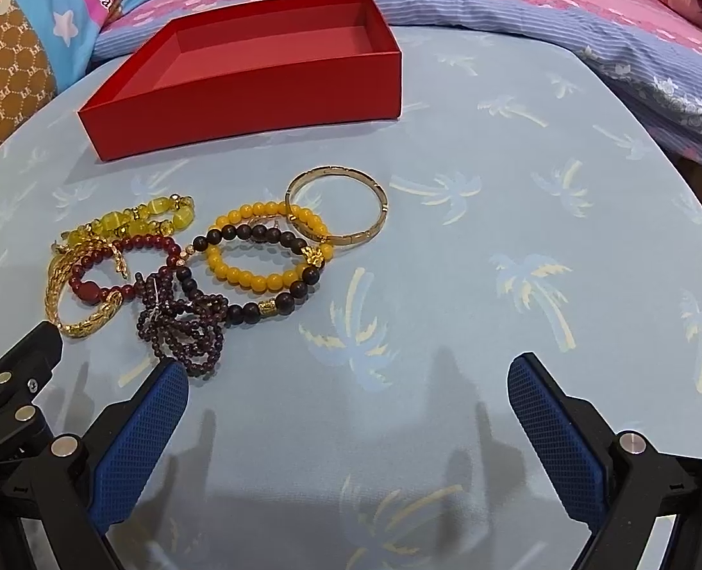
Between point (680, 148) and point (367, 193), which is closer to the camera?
point (367, 193)

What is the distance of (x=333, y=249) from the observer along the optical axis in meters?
0.194

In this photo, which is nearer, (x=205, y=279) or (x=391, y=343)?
(x=391, y=343)

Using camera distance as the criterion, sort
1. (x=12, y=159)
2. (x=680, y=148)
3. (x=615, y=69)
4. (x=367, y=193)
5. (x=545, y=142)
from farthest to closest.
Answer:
(x=680, y=148), (x=615, y=69), (x=12, y=159), (x=545, y=142), (x=367, y=193)

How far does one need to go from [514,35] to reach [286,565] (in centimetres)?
51.8

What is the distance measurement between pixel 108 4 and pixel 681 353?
2.654 ft

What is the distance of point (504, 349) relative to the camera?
0.155 metres

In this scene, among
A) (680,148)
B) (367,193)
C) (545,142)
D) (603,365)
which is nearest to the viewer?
(603,365)

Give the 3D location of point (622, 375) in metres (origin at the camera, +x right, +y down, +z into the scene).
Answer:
(0.117, 0.042, 0.140)

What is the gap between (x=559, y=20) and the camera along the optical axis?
13.90 inches

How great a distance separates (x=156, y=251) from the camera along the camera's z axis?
20.4cm

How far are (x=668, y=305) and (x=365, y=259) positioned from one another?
16.2 centimetres

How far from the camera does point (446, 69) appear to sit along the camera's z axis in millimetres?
311

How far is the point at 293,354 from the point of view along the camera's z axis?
0.531ft

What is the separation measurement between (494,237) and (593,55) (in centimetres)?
37.3

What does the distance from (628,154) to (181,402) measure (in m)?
0.312

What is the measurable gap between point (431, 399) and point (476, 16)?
43.2cm

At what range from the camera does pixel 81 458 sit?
6.3 centimetres

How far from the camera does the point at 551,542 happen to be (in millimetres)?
106

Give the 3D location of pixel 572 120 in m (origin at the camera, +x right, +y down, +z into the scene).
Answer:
(0.174, -0.124, 0.256)

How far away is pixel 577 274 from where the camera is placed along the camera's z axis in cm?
17.4

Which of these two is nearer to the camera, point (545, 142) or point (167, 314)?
point (167, 314)

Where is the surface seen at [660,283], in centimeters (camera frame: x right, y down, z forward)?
(16.5, 0.3, 16.5)
